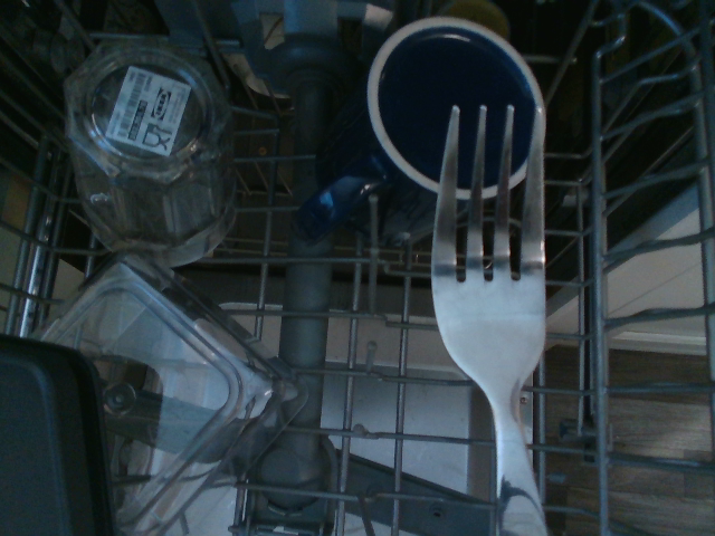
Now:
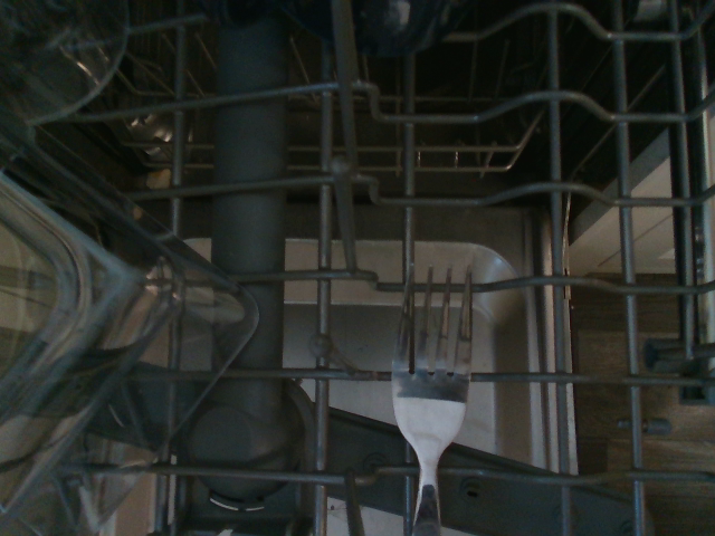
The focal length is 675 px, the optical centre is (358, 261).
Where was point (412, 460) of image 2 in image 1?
[399, 490]
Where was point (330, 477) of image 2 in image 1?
[348, 496]
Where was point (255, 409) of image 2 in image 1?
[302, 452]
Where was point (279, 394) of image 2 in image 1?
[316, 443]
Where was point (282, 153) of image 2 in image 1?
[327, 292]
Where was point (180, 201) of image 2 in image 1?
[262, 318]
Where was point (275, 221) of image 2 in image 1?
[320, 334]
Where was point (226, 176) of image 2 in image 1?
[292, 306]
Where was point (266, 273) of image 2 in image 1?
[314, 368]
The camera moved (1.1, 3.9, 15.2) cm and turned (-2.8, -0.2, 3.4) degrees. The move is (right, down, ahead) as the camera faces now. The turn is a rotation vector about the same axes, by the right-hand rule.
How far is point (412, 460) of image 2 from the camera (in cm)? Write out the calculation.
Match in image 1: (399, 490)
Lens distortion: small
With the camera's turn undone = (399, 490) rotated by (2.8, 0.2, -3.4) degrees = (413, 451)
Shift in y = 451 − 460 = -9 px, too small to triangulate
Depth by eye ≈ 25.3 cm
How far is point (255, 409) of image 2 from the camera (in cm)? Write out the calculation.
Match in image 1: (302, 452)
Lens distortion: small
With the camera's turn undone = (302, 452) rotated by (2.8, 0.2, -3.4) degrees = (315, 420)
Shift in x = 315 − 255 = 60 px
Pixels from centre = 315 − 358 = -43 px
Depth = (focal length × move right − pixels from centre × move ahead) / shift = (675 × 1.1 − (-43) × 15.2) / 60 = (742.5 − (-653.6)) / 60 = 1396.1 / 60 = 23.3 cm
